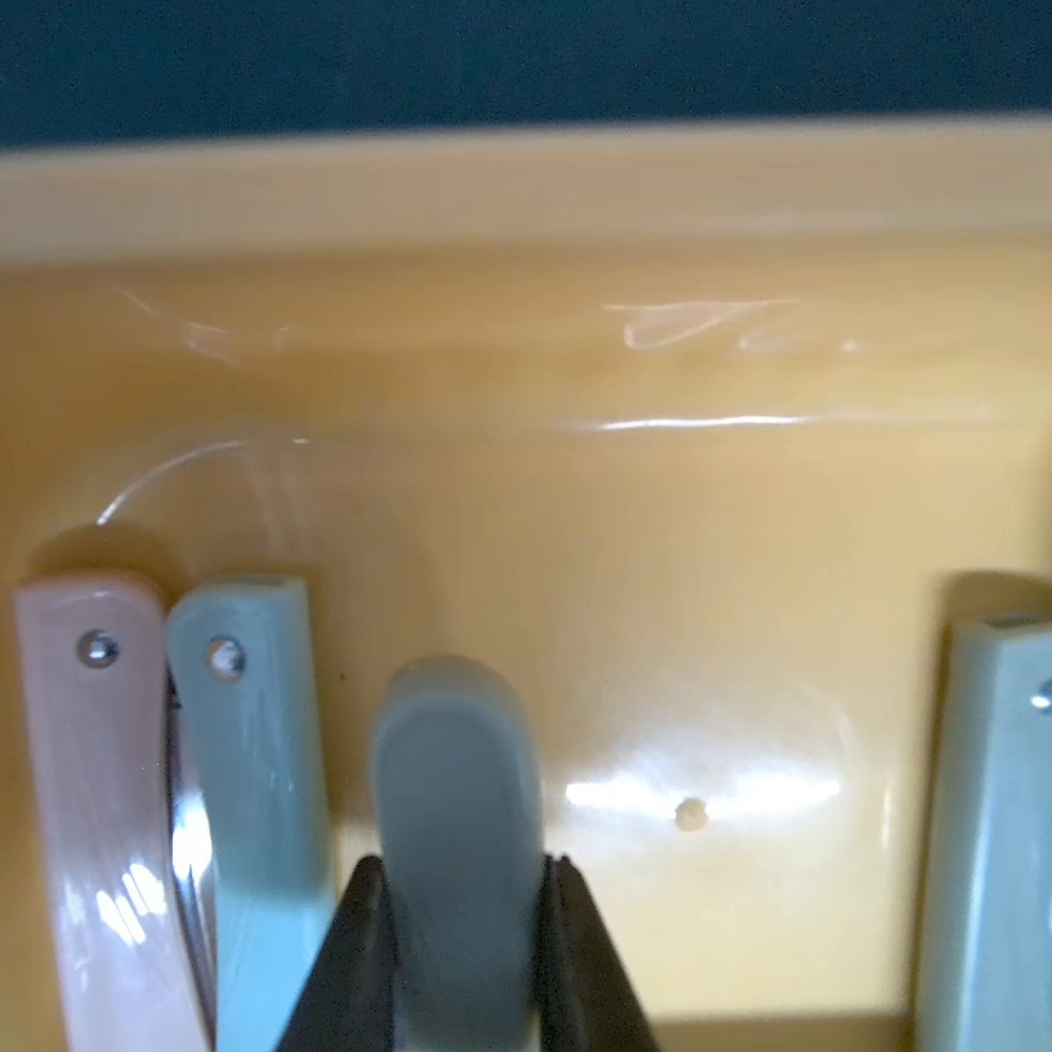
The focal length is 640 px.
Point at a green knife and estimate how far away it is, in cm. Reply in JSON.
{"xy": [254, 779], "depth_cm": 9.8}
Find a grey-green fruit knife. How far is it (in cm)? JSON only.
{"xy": [452, 767], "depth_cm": 8.0}
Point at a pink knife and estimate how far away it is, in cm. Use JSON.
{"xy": [107, 830], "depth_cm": 10.0}
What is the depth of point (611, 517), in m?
0.100
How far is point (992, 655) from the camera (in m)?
0.098
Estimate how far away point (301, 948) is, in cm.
10.3
